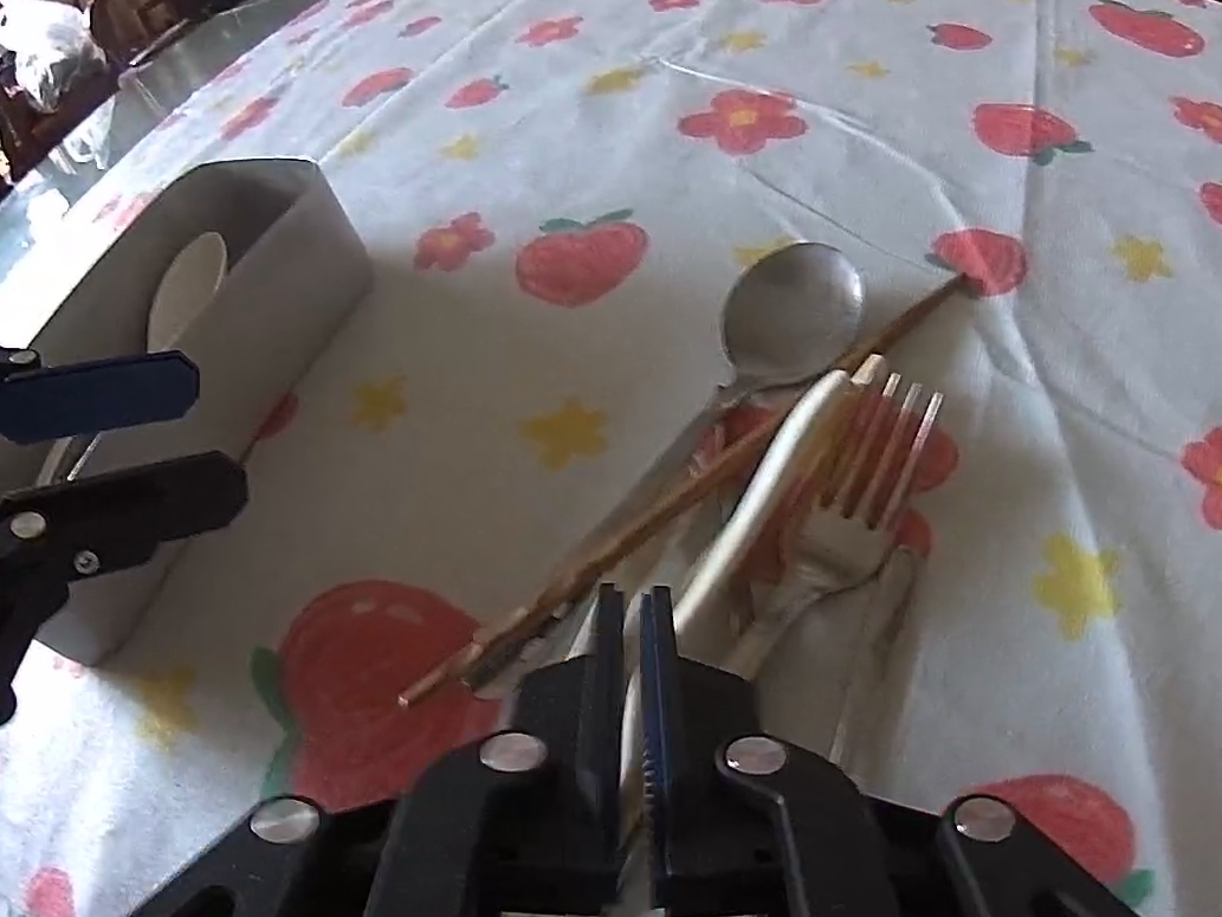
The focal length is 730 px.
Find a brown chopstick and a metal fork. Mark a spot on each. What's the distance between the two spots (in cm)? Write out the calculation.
Brown chopstick: pixel (743, 451), depth ~ 19.5 cm
Metal fork: pixel (842, 542), depth ~ 17.5 cm
Gap in the image plane ~ 3.2 cm
Depth gap = 19.5 - 17.5 = 2.0 cm
Distance = sqrt(gap in the image plane**2 + depth gap**2) = sqrt(3.2**2 + 2.0**2) = 3.8 cm
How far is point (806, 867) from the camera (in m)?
0.06
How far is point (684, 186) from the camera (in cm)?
27.5
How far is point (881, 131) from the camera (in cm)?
27.5
